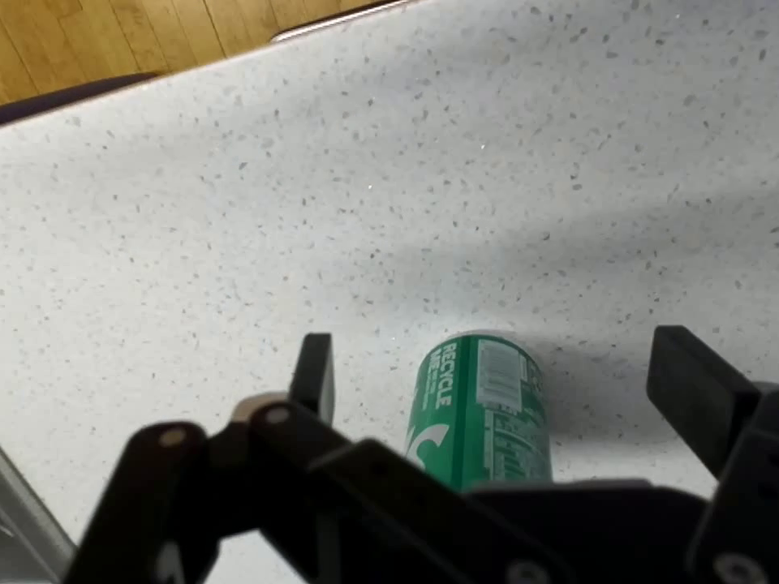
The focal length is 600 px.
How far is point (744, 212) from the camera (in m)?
0.219
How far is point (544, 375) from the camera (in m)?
0.269
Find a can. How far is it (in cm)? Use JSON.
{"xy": [477, 427], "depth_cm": 21.5}
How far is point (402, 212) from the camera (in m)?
0.243
